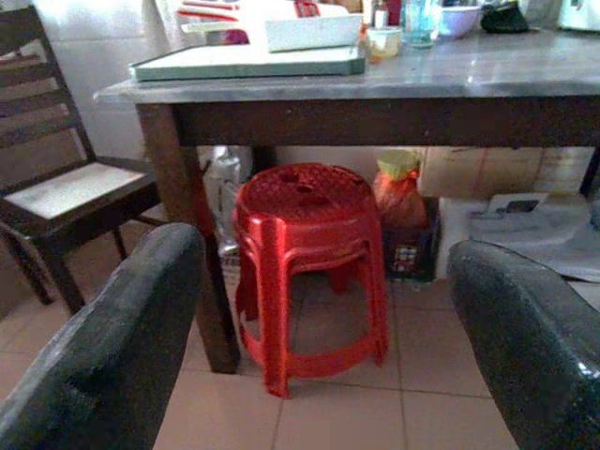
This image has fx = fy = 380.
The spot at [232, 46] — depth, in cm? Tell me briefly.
The spot at [232, 46] sits 69.3 cm from the camera.
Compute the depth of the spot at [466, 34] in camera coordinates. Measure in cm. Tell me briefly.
In camera coordinates, the spot at [466, 34] has a depth of 82.9 cm.
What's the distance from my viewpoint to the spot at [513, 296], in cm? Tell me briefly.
The distance between the lens and the spot at [513, 296] is 7.1 cm.
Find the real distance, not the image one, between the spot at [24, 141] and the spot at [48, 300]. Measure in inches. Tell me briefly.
From the spot at [24, 141] to the spot at [48, 300] it is 17.4 in.
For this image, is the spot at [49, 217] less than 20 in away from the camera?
no
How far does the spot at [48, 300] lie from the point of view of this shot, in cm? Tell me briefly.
The distance between the lens and the spot at [48, 300] is 107.3 cm.
